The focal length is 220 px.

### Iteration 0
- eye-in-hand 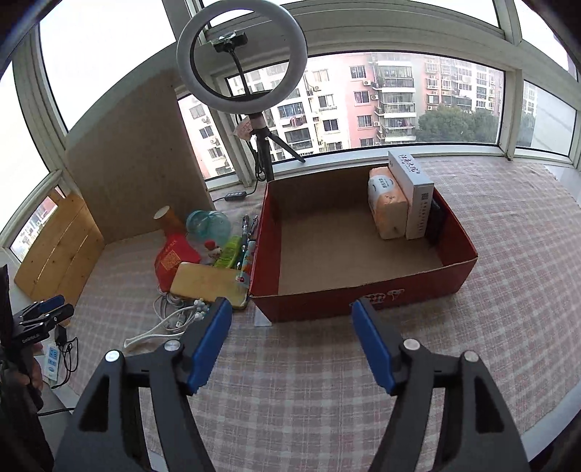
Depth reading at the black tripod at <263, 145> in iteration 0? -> 45.3 cm

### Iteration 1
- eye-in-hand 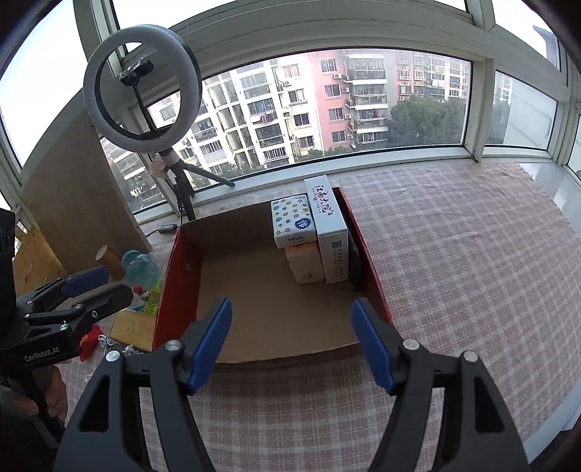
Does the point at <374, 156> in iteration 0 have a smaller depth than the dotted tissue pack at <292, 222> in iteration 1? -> no
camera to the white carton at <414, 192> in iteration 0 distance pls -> 28.7 cm
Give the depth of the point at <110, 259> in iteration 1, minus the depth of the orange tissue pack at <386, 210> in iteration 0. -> 10.0 cm
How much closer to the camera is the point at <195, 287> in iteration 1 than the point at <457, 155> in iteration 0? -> 12.4 cm
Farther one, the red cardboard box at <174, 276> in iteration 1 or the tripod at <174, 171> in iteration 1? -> the tripod
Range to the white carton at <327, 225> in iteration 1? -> 26.5 cm
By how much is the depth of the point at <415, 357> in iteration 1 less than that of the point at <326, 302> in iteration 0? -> 20.6 cm
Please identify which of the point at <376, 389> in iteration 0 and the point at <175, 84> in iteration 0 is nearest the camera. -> the point at <376, 389> in iteration 0
